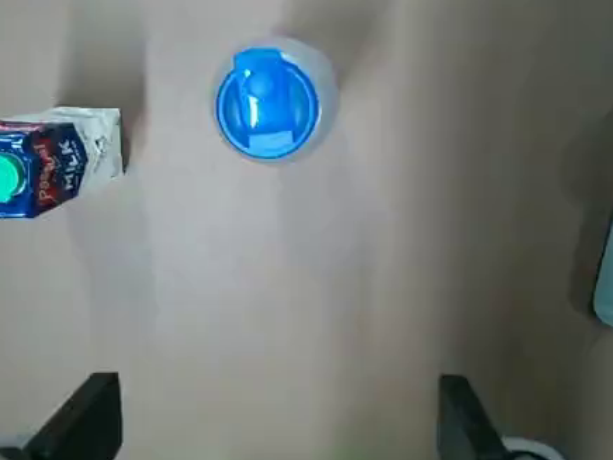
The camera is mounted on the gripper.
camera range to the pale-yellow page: Not in this picture.
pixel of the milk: x=20, y=165
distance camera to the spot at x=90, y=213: 61.5 cm.
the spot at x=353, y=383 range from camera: 66.8 cm.
